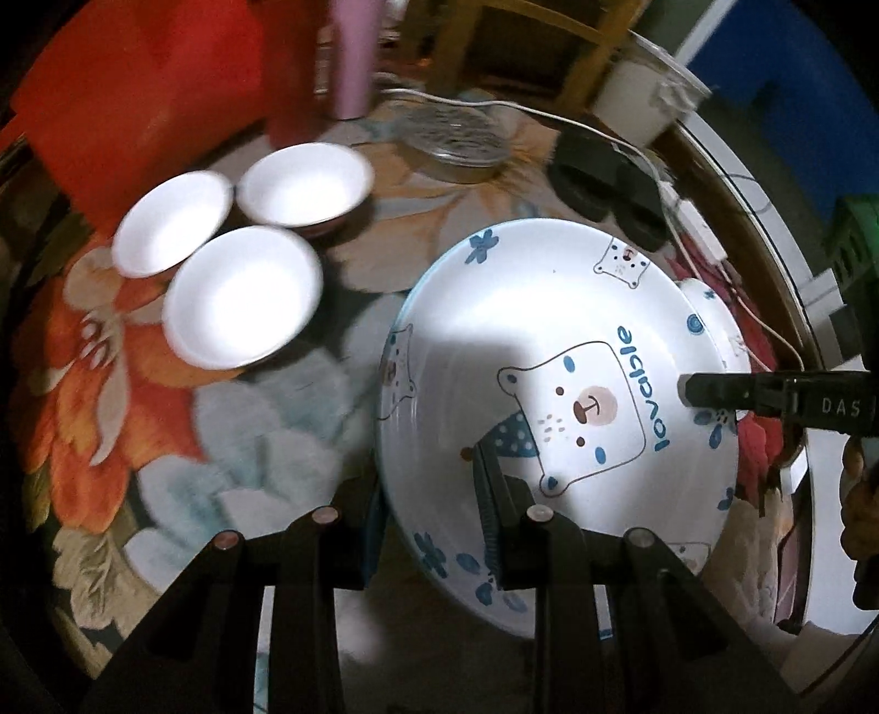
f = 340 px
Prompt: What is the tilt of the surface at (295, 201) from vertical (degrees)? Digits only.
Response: 68

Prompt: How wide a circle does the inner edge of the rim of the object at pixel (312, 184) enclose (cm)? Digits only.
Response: 10.0

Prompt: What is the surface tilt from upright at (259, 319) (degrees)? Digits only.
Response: 84

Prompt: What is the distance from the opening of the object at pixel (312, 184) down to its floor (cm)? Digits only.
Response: 3.7

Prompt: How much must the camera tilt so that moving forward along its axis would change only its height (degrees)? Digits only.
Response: 25

